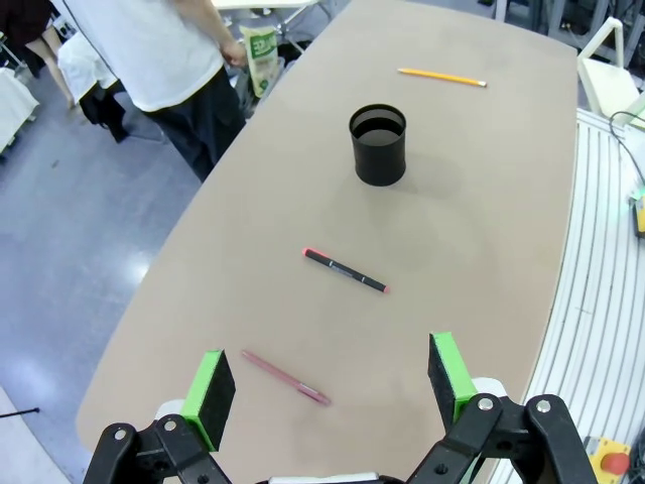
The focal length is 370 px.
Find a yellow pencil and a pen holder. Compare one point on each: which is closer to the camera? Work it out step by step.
Yellow pencil: at (404, 71), depth ≈ 66.6 cm
Pen holder: at (377, 126), depth ≈ 54.2 cm
Depths: 54.2 < 66.6
Closer to the camera: pen holder
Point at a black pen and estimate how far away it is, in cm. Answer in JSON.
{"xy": [309, 252], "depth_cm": 53.2}
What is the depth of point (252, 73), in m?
1.901
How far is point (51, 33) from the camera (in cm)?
197.4
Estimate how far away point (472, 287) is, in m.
0.476
